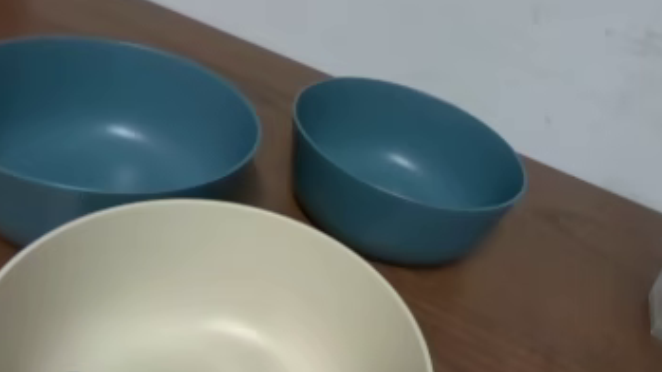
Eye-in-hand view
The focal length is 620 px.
Operator: Tell me which of point (312, 241) and point (25, 316) is more distant from the lens.
Robot: point (312, 241)
